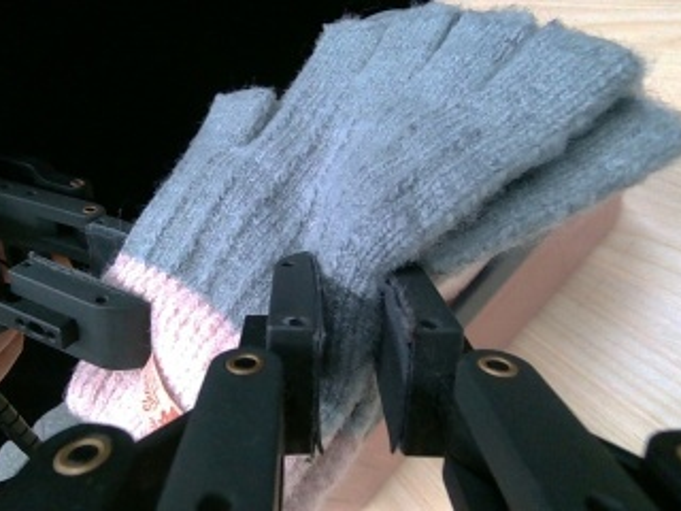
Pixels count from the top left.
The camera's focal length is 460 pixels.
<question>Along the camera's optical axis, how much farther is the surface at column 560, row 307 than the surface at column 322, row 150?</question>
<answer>12.7 cm</answer>
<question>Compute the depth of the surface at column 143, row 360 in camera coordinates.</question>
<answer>12.7 cm</answer>
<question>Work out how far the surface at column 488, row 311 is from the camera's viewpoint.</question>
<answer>20.3 cm</answer>
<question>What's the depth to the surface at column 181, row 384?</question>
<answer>12.4 cm</answer>
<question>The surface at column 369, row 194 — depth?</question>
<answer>9.8 cm</answer>
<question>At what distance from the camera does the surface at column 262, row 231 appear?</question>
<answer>11.6 cm</answer>
